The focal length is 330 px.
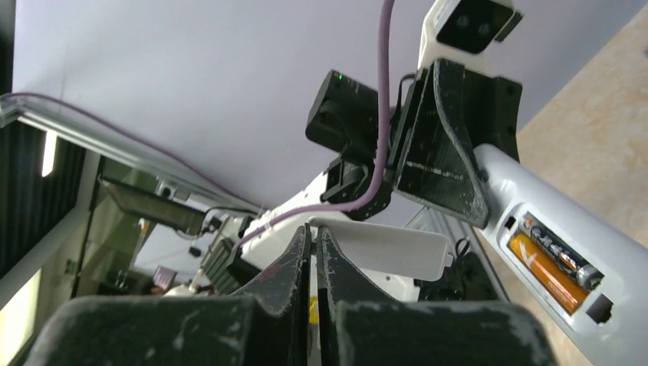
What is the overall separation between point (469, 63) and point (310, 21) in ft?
1.37

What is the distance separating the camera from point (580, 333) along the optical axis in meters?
0.13

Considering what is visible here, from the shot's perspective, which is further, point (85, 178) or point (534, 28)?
point (85, 178)

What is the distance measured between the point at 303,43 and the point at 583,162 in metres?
0.51

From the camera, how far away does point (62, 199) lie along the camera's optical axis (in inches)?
150.02

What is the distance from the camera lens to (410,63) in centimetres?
63.7

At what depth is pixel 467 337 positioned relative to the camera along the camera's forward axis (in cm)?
3.2

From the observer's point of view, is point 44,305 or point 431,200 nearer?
point 431,200

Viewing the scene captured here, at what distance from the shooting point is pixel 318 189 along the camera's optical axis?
0.41 m

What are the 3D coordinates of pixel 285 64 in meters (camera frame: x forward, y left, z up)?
(0.641, 0.074, 0.229)

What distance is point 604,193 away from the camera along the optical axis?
459 mm

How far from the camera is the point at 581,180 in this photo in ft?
1.63

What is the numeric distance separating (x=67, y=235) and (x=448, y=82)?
15.682 ft

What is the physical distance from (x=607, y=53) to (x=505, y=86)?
48.5cm

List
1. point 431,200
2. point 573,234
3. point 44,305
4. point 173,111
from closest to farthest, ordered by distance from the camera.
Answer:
1. point 573,234
2. point 431,200
3. point 173,111
4. point 44,305

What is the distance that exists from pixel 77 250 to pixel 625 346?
5025 millimetres

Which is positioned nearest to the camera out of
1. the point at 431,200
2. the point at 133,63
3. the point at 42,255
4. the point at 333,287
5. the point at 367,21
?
the point at 333,287

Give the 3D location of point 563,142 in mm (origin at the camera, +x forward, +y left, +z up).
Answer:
(553, -404, 69)

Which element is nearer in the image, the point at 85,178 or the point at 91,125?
the point at 91,125

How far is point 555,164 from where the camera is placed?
0.55 m

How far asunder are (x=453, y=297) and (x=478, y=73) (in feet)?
1.22

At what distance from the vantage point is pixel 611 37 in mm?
560

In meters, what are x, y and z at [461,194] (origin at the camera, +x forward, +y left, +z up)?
(0.199, -0.083, -0.007)
